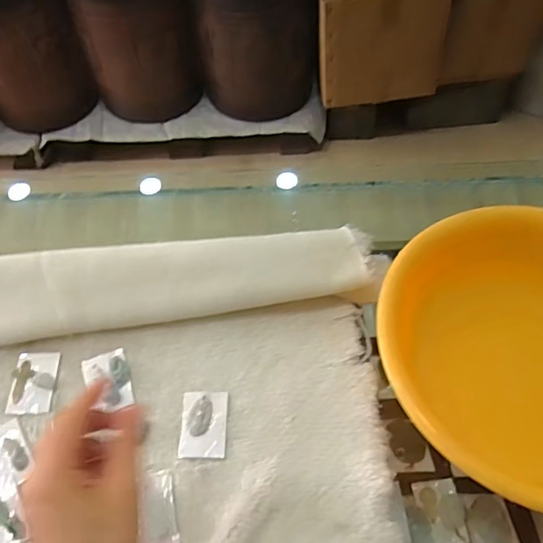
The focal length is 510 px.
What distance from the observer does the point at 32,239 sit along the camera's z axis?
0.796 meters

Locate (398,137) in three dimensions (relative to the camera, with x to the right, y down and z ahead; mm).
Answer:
(470, -496, 1902)

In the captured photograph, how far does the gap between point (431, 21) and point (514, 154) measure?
751 mm

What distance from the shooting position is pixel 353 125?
187.5 cm

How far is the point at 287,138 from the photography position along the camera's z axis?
186.1 cm

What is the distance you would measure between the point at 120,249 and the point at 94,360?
119mm

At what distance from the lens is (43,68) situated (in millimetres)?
1661

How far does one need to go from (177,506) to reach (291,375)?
16.0 centimetres

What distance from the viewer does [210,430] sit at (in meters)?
0.490

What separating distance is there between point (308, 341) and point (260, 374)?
0.060 m

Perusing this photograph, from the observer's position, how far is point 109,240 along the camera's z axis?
811mm

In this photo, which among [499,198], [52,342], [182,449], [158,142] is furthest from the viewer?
[158,142]

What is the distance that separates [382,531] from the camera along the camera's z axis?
0.435 m

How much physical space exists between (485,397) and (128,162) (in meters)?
1.756

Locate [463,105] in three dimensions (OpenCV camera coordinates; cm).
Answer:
(69.3, -59.8, 185.7)

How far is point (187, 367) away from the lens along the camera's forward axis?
528 mm

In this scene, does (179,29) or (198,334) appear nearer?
(198,334)

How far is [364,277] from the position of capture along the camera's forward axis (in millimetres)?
531

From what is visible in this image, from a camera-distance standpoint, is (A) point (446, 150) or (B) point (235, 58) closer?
(B) point (235, 58)

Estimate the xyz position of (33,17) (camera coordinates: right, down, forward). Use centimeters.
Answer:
(-71.1, -76.1, 154.1)

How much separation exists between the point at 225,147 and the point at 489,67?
0.949 m

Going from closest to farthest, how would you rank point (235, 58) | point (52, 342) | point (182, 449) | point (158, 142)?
point (182, 449) < point (52, 342) < point (235, 58) < point (158, 142)
